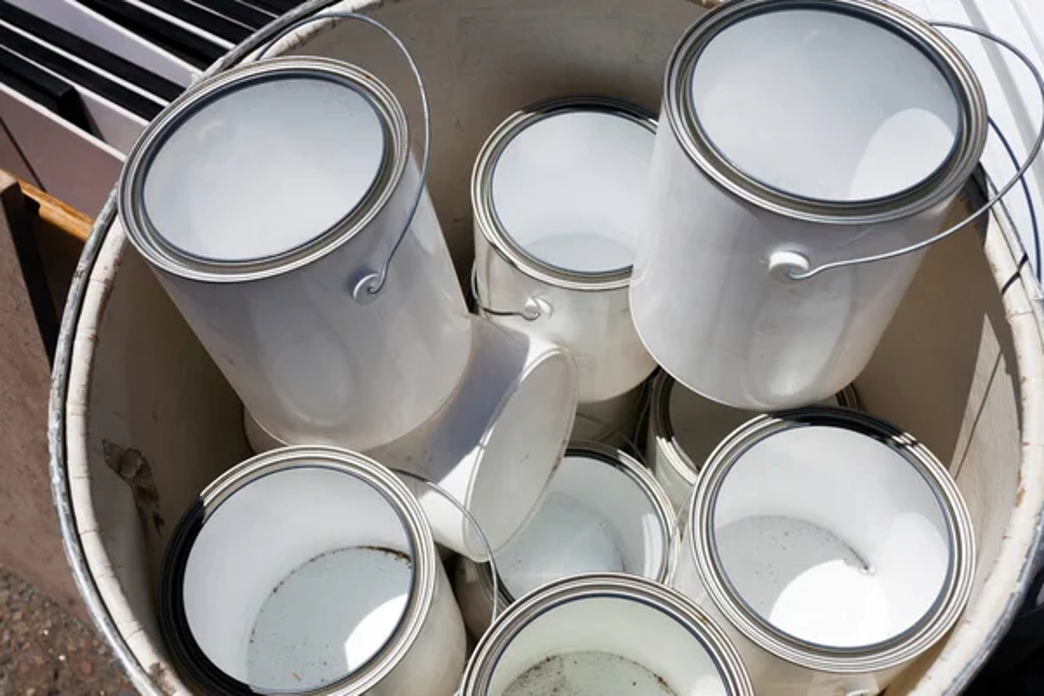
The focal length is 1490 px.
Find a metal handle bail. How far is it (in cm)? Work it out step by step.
Location: (381, 274)
Edge pixels: (354, 13), (374, 298)
Span in pixels = √((374 − 354)² + (298 − 13)²) = 286 px
Physical span ≈ 15.3 cm
Depth = focal length × physical span ÷ span in pixels = 1490 × 15.3 ÷ 286 = 79.7 cm
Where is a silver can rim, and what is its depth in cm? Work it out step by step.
Location: (218, 91)
Edge pixels: (124, 223), (402, 112)
Span in pixels = √((402 − 124)² + (223 − 112)²) = 299 px
Physical span ≈ 16.4 cm
Depth = focal length × physical span ÷ span in pixels = 1490 × 16.4 ÷ 299 = 81.7 cm
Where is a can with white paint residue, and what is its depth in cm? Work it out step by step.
Location: (566, 234)
Edge pixels: (555, 101), (580, 401)
Span in pixels = √((580 − 555)² + (401 − 101)²) = 301 px
Physical span ≈ 20.7 cm
Depth = focal length × physical span ÷ span in pixels = 1490 × 20.7 ÷ 301 = 102.5 cm
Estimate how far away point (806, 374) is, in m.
0.871
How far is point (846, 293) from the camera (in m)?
0.806
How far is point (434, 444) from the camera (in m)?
0.911
